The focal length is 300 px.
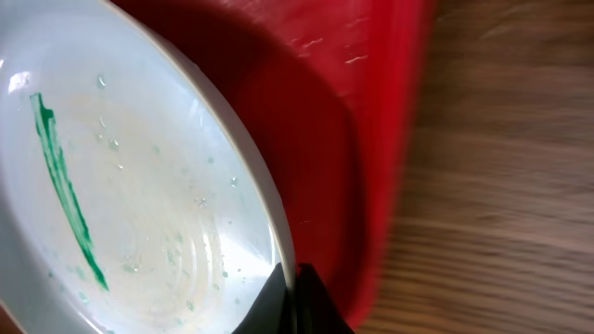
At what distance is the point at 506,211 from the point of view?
0.092m

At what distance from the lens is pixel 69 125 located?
13.9cm

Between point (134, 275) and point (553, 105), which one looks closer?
point (553, 105)

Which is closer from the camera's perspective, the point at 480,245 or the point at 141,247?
the point at 480,245

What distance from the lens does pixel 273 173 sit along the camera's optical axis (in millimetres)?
116

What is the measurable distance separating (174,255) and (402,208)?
0.100 meters

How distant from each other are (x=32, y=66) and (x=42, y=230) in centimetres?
9.0

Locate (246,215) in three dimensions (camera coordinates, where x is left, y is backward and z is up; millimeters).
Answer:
(18, -112, -19)

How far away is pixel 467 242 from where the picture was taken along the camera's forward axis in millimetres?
100

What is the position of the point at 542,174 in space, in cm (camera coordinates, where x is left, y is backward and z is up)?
(-7.0, -8.4, -0.3)

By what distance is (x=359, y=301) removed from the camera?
0.127m

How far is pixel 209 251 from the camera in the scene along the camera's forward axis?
0.414 ft

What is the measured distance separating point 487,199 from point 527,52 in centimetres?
4.3

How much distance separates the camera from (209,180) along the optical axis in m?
0.116

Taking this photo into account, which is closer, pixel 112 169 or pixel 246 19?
pixel 246 19

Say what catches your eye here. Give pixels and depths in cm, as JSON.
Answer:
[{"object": "tray", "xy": [361, 139], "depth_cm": 9.5}]

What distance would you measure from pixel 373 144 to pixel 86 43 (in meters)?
0.118

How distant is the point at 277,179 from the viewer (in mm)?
116
